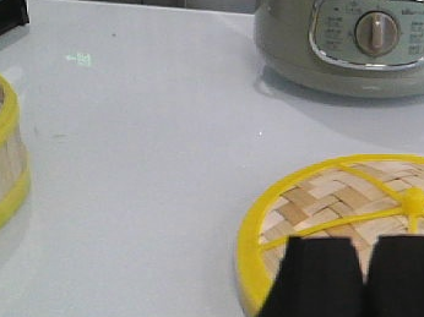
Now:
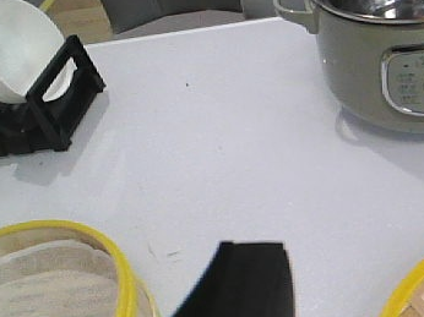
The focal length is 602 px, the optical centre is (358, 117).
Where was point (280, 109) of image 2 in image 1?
[202, 64]
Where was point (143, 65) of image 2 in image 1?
[73, 17]
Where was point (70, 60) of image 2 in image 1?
out of view
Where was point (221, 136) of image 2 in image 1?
[137, 71]
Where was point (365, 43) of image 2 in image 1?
out of view
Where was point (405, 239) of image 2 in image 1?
[301, 159]
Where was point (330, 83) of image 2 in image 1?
[259, 37]
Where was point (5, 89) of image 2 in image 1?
out of view
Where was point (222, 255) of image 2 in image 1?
on the gripper
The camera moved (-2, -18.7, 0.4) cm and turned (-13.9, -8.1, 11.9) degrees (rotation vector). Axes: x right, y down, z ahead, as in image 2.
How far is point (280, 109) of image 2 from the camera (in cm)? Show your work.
Same point in image 1: (202, 64)
Lens distortion: small
Without the rotation = (202, 64) rotated by (13.9, 8.1, -11.9) degrees = (262, -59)
Shift in y = -59 − 109 = -168 px
Pixels from centre = -59 − 117 = -176 px
Depth = (focal length × move down − pixels from centre × move ahead) ÷ shift = (602 × (-18.7) − (-176) × 0.4) ÷ (-168) = (-11257.4 − (-70.4)) ÷ (-168) = -11187 ÷ (-168) = 66.6 cm
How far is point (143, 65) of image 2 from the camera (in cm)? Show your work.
Same point in image 1: (73, 17)
Lens distortion: small
Without the rotation = (73, 17) rotated by (13.9, 8.1, -11.9) degrees = (129, -76)
Shift in y = -76 − 65 = -141 px
Pixels from centre = -76 − 117 = -193 px
Depth = (focal length × move down − pixels from centre × move ahead) ÷ shift = (602 × (-18.7) − (-193) × 0.4) ÷ (-141) = (-11257.4 − (-77.2)) ÷ (-141) = -11180.2 ÷ (-141) = 79.3 cm
